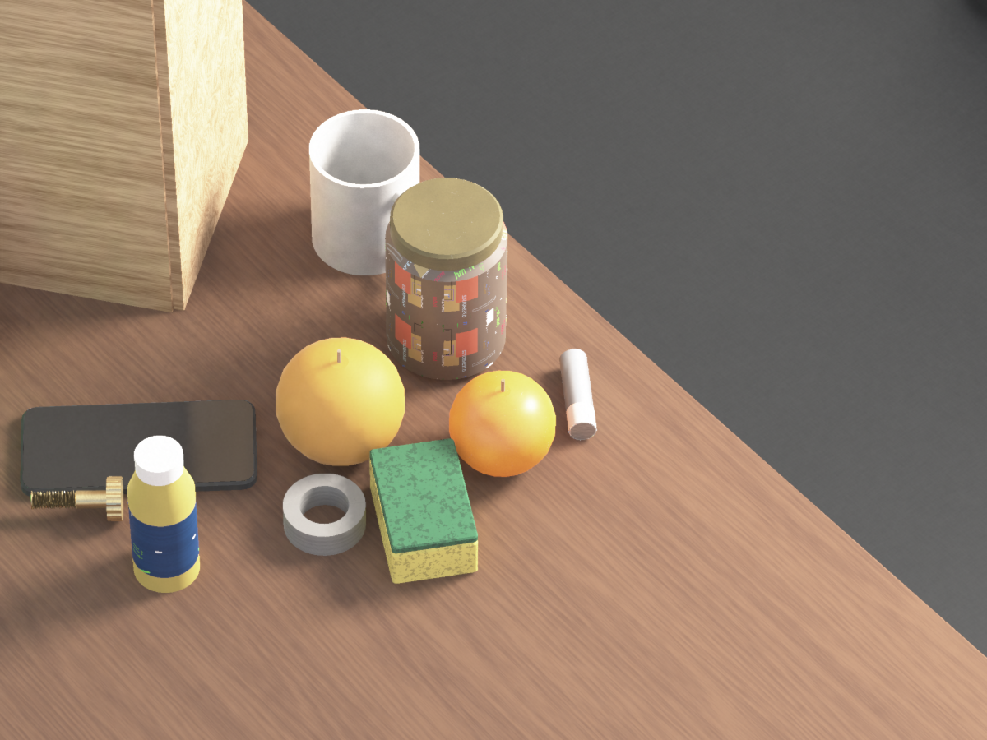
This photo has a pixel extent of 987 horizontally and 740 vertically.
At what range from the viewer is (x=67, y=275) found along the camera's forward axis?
2.885m

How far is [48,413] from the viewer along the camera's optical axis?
9.237 ft

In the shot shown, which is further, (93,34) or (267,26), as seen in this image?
(267,26)

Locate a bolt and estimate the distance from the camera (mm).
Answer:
[85,499], 2753 mm

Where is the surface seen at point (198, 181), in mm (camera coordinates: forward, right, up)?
(2865, -197, 126)

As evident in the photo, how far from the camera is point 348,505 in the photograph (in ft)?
9.051

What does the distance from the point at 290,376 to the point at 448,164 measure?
3.755 ft

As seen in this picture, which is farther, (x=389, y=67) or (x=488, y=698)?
(x=389, y=67)

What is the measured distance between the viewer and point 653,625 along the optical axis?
8.899 ft

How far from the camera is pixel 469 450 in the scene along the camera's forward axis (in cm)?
276.0

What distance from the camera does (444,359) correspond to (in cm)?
282.7

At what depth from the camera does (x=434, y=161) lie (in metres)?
3.889

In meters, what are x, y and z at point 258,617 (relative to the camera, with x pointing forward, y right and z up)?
(2.714, -0.148, -0.156)

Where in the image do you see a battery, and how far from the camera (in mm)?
(577, 395), 2818 mm

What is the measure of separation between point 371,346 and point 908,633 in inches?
15.47

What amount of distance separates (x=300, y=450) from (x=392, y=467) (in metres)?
0.065

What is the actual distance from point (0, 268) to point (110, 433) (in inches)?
6.47

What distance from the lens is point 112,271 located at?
2871mm
